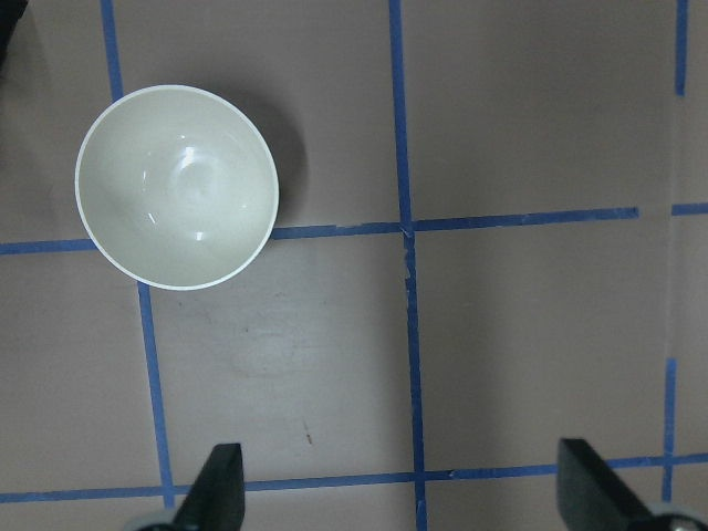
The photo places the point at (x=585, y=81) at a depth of 44.0 cm.
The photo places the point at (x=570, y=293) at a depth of 46.7 cm.
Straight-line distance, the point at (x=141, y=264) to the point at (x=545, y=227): 34.6 cm.
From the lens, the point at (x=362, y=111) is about 44.2 cm away.
